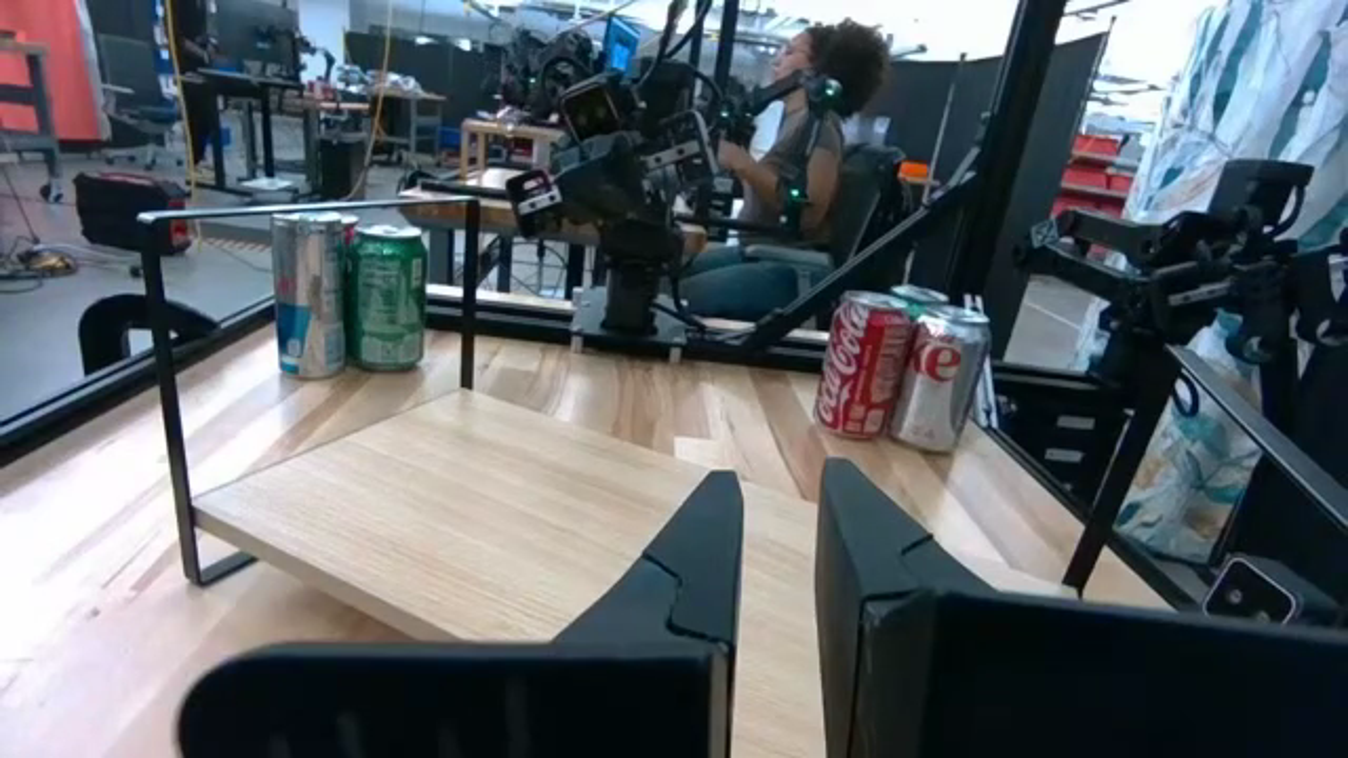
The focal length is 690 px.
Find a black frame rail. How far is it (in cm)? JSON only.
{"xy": [203, 575], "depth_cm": 34.3}
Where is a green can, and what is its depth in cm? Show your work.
Position in the image: (386, 283)
Endpoints: (387, 226), (387, 369)
Apparent size = 369 - 226 = 143 px
Real size ~ 12.8 cm
Depth = focal length * real size / apparent size = 690 * 12.8 / 143 = 61.8 cm
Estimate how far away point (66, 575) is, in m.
0.333
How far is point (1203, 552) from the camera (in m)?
2.283
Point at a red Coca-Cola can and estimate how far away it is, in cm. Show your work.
Position in the image: (873, 325)
Endpoints: (849, 436), (878, 296)
Apparent size = sqrt((878 - 849)**2 + (436 - 296)**2) = 143 px
Real size ~ 12.9 cm
Depth = focal length * real size / apparent size = 690 * 12.9 / 143 = 62.2 cm
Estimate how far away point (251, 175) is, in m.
4.969
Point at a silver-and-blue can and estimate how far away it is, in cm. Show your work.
Position in the image: (306, 241)
Endpoints: (308, 213), (308, 377)
Apparent size = 377 - 213 = 164 px
Real size ~ 13.9 cm
Depth = focal length * real size / apparent size = 690 * 13.9 / 164 = 58.5 cm
